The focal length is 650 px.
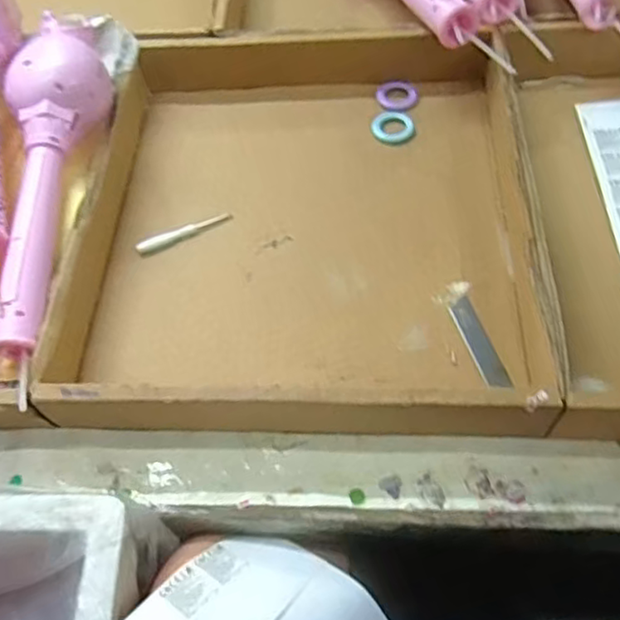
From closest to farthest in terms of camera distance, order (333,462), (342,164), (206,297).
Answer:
(333,462), (206,297), (342,164)

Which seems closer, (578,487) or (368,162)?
(578,487)

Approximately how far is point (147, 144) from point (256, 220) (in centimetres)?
14.6

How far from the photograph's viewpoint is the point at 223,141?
60.9cm

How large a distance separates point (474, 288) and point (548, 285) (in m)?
0.070

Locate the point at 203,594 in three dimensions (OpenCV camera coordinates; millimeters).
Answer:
(-64, 171, 388)

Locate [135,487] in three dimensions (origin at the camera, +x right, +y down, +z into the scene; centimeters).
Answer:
(-12.2, 12.4, 44.9)

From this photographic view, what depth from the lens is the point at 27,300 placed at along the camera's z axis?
1.509 ft

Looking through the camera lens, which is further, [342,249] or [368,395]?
[342,249]

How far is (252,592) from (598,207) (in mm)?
401

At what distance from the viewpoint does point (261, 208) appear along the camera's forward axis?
56.3 centimetres

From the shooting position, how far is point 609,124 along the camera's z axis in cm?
58.2

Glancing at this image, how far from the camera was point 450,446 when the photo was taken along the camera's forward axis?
0.449m

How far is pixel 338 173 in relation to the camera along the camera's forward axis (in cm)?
58.0

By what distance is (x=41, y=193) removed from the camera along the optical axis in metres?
0.505

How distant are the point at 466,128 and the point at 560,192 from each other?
0.338 feet

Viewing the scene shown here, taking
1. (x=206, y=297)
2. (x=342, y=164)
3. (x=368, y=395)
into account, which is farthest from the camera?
(x=342, y=164)

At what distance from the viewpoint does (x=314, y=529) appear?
0.432 metres

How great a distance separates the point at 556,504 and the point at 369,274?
214mm

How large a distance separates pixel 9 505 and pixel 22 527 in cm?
1.8

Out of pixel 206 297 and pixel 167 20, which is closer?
pixel 206 297

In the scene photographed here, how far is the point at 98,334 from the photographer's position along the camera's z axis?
0.501 m

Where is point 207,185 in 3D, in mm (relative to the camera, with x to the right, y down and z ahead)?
(-93, -112, 581)
